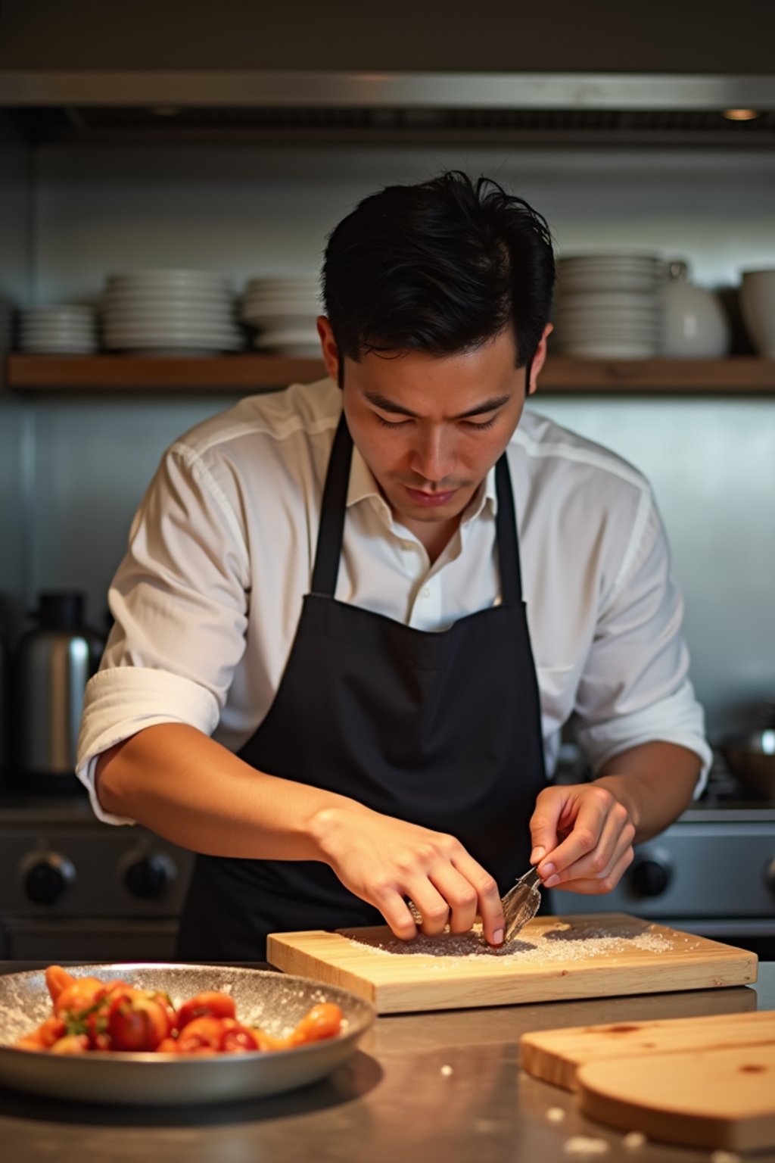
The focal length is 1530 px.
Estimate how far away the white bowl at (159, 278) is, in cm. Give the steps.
Edges: (105, 279), (226, 279)
Physical size across the view ≈ 21.9 cm
Apparent size = 226 − 105 = 121 px
Depth = focal length × physical size ÷ apparent size = 1530 × 21.9 ÷ 121 = 276.9 cm
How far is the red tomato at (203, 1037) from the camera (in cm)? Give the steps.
Edges: (176, 1037), (223, 1037)
Physical size across the view ≈ 3.1 cm
Apparent size = 223 − 176 = 47 px
Depth = focal length × physical size ÷ apparent size = 1530 × 3.1 ÷ 47 = 100.9 cm
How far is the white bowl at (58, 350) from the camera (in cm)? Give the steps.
Edges: (19, 350), (97, 352)
Physical size across the view ≈ 14.4 cm
Apparent size = √((97 − 19)² + (352 − 350)²) = 78 px
Depth = focal length × physical size ÷ apparent size = 1530 × 14.4 ÷ 78 = 282.5 cm
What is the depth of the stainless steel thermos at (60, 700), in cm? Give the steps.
Edges: (71, 591), (32, 788)
Physical size across the view ≈ 35.3 cm
Apparent size = √((71 − 32)² + (788 − 591)²) = 201 px
Depth = focal length × physical size ÷ apparent size = 1530 × 35.3 ÷ 201 = 268.7 cm
